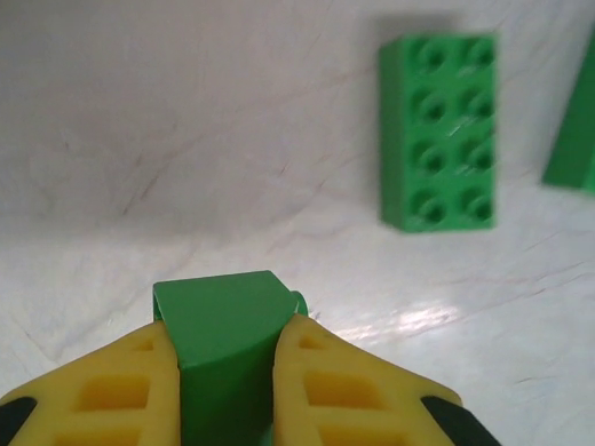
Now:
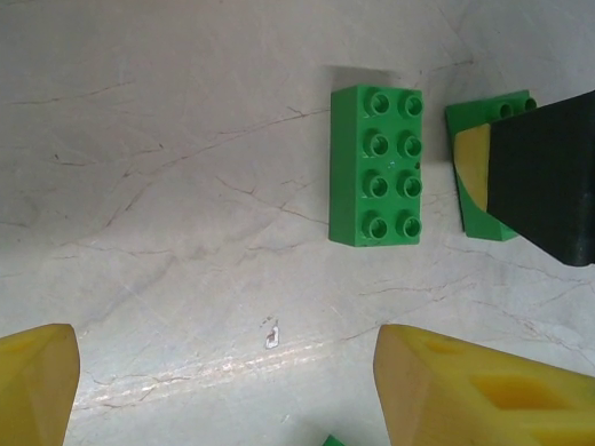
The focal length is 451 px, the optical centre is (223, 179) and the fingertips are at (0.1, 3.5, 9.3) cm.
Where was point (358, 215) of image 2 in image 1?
[406, 197]
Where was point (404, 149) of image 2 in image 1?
[469, 111]
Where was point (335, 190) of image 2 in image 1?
[386, 164]
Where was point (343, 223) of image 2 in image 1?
[395, 204]
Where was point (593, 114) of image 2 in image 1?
out of view
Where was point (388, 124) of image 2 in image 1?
[445, 82]
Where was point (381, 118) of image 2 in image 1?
[435, 76]
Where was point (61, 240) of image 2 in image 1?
[78, 230]
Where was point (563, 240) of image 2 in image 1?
out of view
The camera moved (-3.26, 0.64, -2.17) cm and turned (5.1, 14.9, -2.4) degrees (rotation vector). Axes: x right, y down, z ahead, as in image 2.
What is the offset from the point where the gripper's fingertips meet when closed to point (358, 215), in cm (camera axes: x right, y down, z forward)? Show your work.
Same point in image 1: (406, 197)
Lens distortion: small
Without the rotation = (406, 197) rotated by (-5.1, -14.9, 2.4) degrees = (279, 240)
Disparity in x = 279 − 358 = -79 px
Pixels from centre = 279 − 223 = 56 px
Depth = (focal length × move right − pixels from centre × move ahead) / disparity = (451 × (-3.26) − 56 × (-2.17)) / (-79) = (-1470.26 − (-121.52)) / (-79) = -1348.74 / (-79) = 17.1 cm
Right of the camera = (x − centre x) × depth / focal length = (358 − 223) × 17.1 / 451 = 5.1 cm
Down from the camera = (y − centre y) × depth / focal length = (215 − 179) × 17.1 / 451 = 1.4 cm
From the fingertips = (right, down, depth) − fingertips = (5.1, 1.4, 17.1) − (0.1, 3.5, 9.3) = (5.0, -2.1, 7.8) cm
If I closed now, would that point be between the fingertips? no
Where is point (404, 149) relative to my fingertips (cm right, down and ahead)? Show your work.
Same point in image 1: (469, 111)
Lens distortion: small
Without the rotation = (469, 111) rotated by (-5.1, -14.9, 2.4) degrees = (333, 163)
Disparity in x = 333 − 404 = -71 px
Pixels from centre = 333 − 223 = 110 px
Depth = (focal length × move right − pixels from centre × move ahead) / disparity = (451 × (-3.26) − 110 × (-2.17)) / (-71) = (-1470.26 − (-238.7)) / (-71) = -1231.56 / (-71) = 17.3 cm
Right of the camera = (x − centre x) × depth / focal length = (404 − 223) × 17.3 / 451 = 6.9 cm
Down from the camera = (y − centre y) × depth / focal length = (149 − 179) × 17.3 / 451 = -1.2 cm
From the fingertips = (right, down, depth) − fingertips = (6.9, -1.2, 17.3) − (0.1, 3.5, 9.3) = (6.8, -4.7, 8.0) cm
If I closed now, would that point be between the fingertips? no
